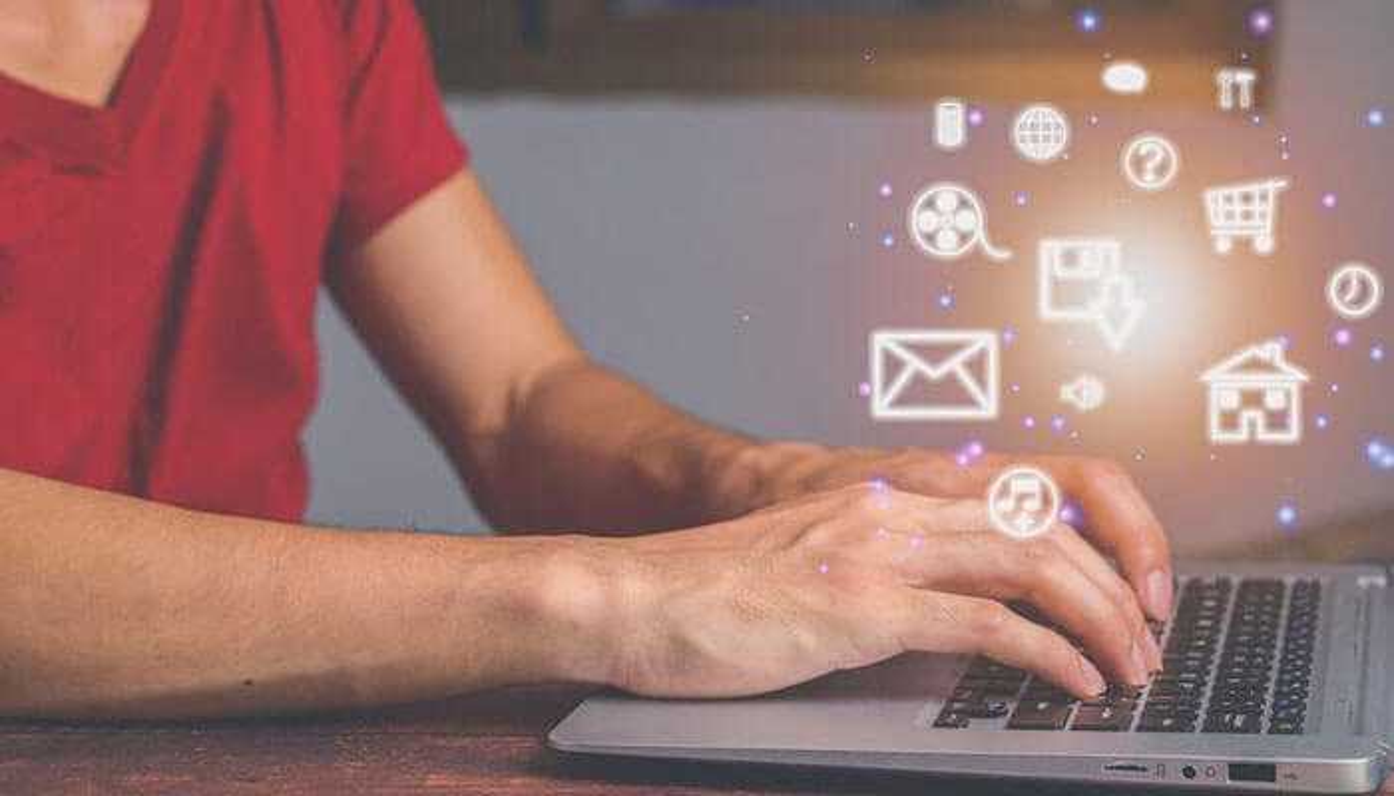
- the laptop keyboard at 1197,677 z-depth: 79.5 centimeters.
